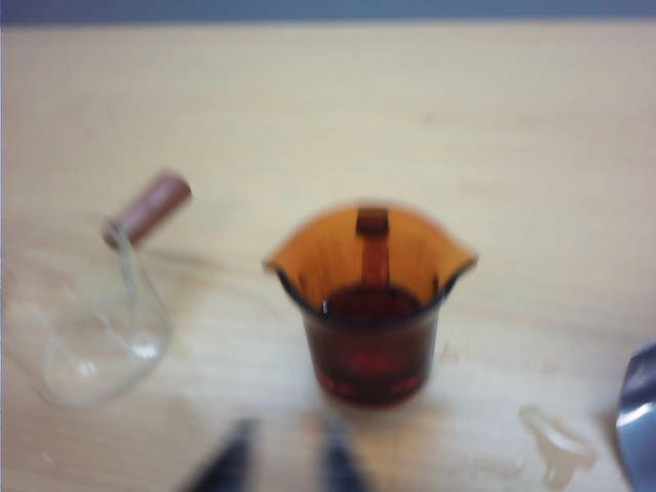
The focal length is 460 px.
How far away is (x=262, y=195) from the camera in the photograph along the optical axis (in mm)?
288

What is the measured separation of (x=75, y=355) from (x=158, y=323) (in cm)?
3.7

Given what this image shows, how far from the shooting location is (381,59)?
0.420 m

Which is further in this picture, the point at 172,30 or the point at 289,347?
the point at 172,30

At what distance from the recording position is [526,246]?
0.238 metres

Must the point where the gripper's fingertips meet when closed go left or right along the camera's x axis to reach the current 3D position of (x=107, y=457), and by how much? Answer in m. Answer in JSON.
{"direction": "left", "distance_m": 0.075}

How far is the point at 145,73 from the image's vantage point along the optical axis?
0.443 metres

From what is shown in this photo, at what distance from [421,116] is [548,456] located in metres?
0.247

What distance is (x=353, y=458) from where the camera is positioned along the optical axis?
6.54 inches

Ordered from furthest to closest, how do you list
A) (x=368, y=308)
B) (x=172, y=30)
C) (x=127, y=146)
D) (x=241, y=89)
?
(x=172, y=30) → (x=241, y=89) → (x=127, y=146) → (x=368, y=308)

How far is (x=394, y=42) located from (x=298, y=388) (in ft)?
1.211

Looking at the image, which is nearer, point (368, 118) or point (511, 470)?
point (511, 470)

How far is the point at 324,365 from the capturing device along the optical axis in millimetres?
170

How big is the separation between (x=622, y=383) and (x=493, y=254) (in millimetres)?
80

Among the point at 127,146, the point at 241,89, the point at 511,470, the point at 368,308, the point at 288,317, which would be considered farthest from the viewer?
the point at 241,89

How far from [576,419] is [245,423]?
0.122 meters

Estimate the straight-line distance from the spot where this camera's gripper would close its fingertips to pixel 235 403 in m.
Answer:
0.099

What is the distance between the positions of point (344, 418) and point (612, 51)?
39.2cm

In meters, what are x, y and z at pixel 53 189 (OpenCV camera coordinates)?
(-0.186, -0.037, 0.311)

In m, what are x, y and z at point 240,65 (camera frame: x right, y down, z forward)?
(-0.088, -0.168, 0.439)

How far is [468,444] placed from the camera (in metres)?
0.166

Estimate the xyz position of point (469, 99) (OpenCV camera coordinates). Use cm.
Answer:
(10.3, -11.0, 35.5)

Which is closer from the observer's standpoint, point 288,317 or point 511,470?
point 511,470

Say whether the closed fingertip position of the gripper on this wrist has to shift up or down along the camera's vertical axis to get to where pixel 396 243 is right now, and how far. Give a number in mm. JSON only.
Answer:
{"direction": "up", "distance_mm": 38}

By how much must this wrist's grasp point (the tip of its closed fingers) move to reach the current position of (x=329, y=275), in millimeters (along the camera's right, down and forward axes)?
(7, -25, 85)

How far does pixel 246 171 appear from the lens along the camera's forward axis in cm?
30.9

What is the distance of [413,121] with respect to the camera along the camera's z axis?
338mm
